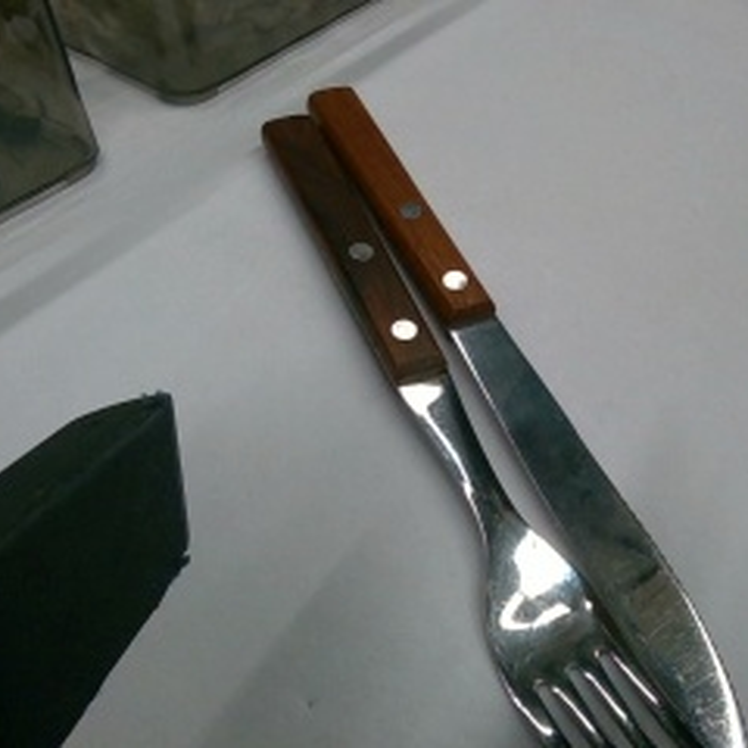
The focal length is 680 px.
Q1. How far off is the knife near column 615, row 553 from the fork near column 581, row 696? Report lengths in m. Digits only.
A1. 0.026

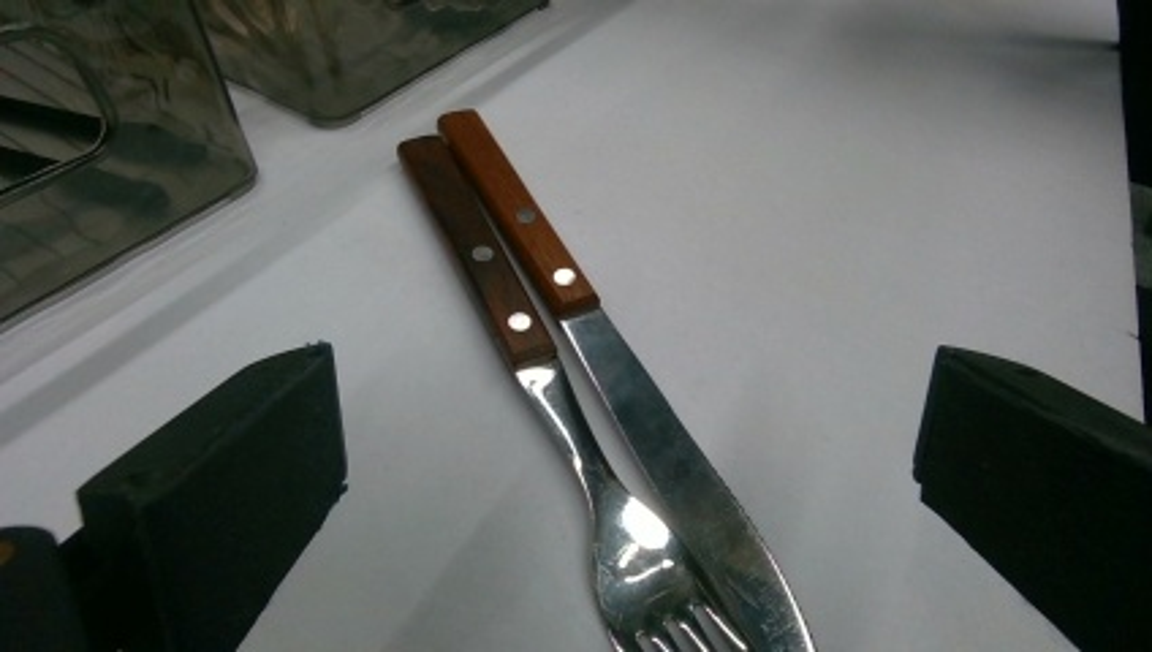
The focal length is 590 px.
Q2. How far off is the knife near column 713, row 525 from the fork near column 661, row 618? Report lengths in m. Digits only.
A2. 0.022

